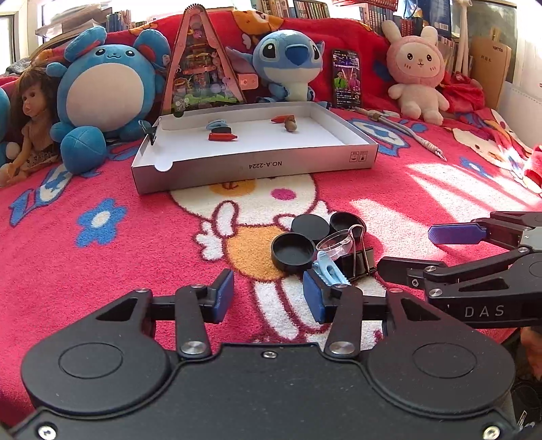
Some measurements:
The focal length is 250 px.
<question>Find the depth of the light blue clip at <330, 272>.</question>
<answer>Close to 170 mm.</answer>
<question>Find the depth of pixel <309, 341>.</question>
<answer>Close to 139 mm.</answer>
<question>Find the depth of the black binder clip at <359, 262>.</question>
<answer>Close to 178 mm.</answer>
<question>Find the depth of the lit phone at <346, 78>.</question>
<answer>Close to 546 mm.</answer>
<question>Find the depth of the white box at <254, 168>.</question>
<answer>Close to 274 mm.</answer>
